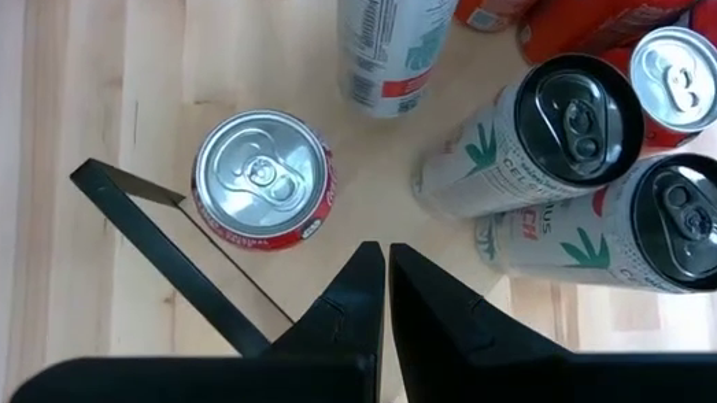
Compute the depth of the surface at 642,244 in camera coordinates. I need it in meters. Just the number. 0.171
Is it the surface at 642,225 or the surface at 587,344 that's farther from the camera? surface at 587,344
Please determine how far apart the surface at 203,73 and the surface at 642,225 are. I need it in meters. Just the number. 0.319
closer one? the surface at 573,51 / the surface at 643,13 surface at 643,13
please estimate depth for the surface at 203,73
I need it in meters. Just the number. 0.356
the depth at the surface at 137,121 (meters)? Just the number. 0.345
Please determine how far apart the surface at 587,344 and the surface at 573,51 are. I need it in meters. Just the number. 0.235
